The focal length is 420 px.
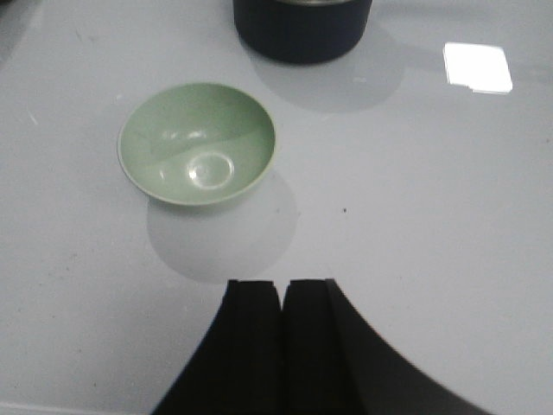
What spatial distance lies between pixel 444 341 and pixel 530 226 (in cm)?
14.6

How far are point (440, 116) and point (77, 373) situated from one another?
41.8 cm

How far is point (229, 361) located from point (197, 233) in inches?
12.14

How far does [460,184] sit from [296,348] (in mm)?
378

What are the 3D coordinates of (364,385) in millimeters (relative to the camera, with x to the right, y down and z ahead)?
(16, 32, 74)

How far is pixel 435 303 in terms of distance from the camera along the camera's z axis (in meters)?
0.359

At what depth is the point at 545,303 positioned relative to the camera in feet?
1.190

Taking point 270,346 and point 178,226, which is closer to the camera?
point 270,346

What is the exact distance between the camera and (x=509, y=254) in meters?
0.383

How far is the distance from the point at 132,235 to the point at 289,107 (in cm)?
21.1

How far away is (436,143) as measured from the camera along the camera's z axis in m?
0.443

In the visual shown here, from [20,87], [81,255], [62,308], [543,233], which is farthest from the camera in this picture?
[20,87]

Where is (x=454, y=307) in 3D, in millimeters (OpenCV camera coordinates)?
(150, 92, 358)

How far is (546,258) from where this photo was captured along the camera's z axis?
383mm

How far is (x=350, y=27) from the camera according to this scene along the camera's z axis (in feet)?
1.502

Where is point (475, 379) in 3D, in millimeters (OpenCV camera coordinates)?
(155, 140, 330)

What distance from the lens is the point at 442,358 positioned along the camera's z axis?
0.337 m

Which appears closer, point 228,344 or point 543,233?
point 228,344

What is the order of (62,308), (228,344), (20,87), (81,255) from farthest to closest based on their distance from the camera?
1. (20,87)
2. (81,255)
3. (62,308)
4. (228,344)

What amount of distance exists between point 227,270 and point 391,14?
1.292 feet

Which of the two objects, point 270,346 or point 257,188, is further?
point 257,188

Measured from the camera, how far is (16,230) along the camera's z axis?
1.240 feet

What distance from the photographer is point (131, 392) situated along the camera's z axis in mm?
318
